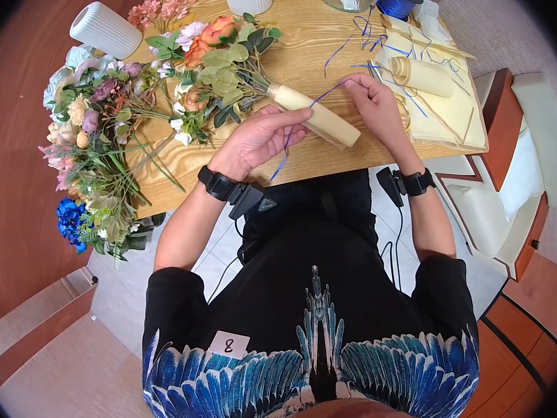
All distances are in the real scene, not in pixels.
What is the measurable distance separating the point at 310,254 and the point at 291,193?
0.204m

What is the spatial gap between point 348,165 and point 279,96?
0.173 m

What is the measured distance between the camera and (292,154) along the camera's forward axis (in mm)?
368

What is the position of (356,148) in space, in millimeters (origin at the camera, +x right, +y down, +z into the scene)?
(143, -111, 363)

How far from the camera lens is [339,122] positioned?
0.274 m

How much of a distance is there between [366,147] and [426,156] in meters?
0.140

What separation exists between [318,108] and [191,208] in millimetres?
235

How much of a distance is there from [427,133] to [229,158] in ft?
1.263

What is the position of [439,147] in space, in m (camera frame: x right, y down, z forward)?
(0.339, -0.134, 0.344)

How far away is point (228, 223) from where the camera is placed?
1087 mm

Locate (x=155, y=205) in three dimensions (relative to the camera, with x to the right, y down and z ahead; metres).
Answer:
(-0.253, -0.010, 0.390)

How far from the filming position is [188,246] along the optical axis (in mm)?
308

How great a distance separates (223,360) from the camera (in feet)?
0.555

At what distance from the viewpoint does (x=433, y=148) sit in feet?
1.135

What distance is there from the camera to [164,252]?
30.1 cm

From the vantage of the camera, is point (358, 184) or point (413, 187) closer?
point (413, 187)

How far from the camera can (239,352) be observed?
17.5 centimetres

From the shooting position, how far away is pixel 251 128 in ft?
0.904

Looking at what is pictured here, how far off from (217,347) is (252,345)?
38 mm
